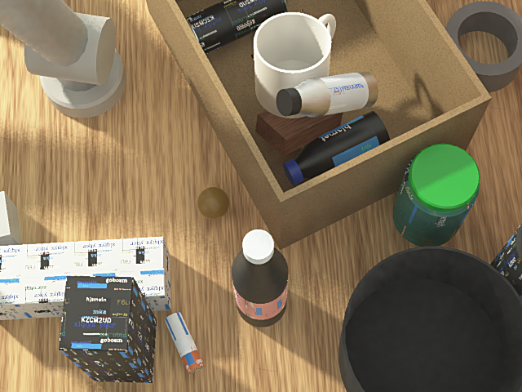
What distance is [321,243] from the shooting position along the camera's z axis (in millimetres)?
1121

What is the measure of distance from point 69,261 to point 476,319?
479 mm

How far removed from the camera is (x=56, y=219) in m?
1.138

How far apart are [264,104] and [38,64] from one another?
273 mm

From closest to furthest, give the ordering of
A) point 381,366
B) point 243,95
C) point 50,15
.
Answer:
point 50,15 < point 381,366 < point 243,95

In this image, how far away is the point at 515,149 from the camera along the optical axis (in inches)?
45.71

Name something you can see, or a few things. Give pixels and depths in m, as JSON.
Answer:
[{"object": "jar", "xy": [435, 194], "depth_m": 0.995}, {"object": "bottle", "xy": [329, 95], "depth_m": 1.019}]

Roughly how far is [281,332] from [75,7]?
20.64 inches

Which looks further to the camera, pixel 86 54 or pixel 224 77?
pixel 224 77

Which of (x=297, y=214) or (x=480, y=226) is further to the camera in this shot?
(x=480, y=226)

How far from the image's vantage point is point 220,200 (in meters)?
1.103

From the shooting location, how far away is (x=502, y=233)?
44.19 inches

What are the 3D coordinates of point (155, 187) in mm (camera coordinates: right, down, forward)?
(-132, -11, 1150)

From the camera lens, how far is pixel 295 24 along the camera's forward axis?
1.082 m

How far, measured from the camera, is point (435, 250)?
1.002 metres

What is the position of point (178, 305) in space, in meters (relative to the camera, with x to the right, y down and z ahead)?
(-0.099, 0.130, 1.097)

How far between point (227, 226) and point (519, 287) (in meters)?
0.353

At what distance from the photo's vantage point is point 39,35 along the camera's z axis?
0.952 m
